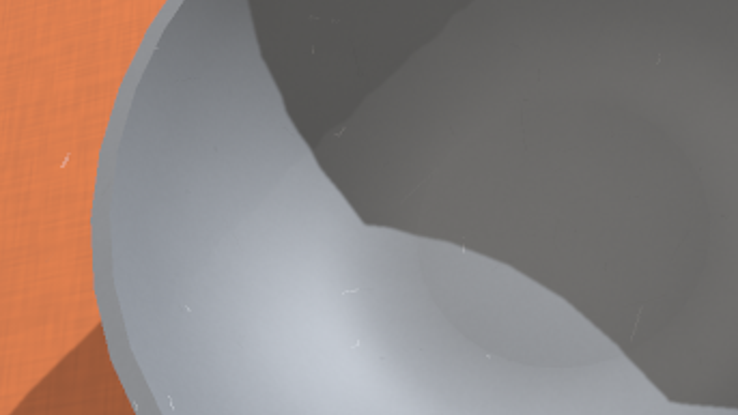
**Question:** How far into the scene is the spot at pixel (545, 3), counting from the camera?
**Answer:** 0.164 m

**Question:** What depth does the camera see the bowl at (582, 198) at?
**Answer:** 0.151 m

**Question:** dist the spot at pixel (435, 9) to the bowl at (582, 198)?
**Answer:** 0.045 m

